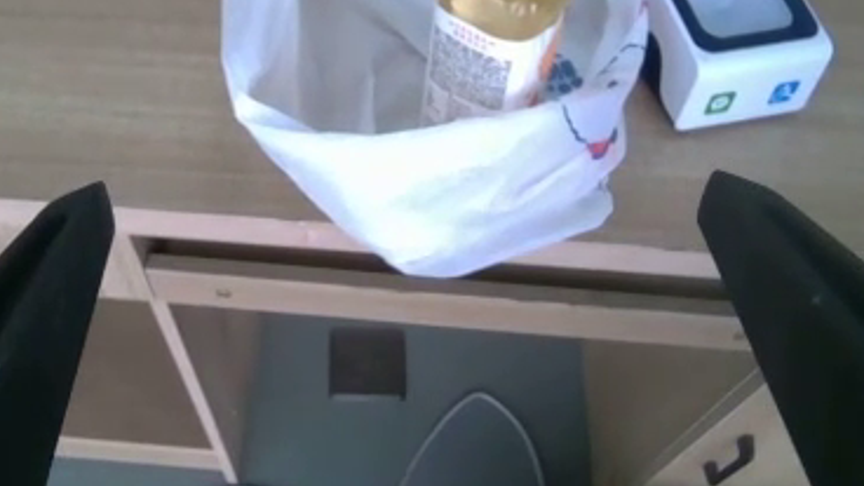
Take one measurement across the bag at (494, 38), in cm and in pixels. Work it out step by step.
Actual span: about 23.1 cm
Endpoints: (224, 38), (644, 38)
Span in the image = 644 - 224 = 420 px
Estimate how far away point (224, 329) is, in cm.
83.3
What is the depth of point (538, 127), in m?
0.365
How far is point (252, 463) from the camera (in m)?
1.030
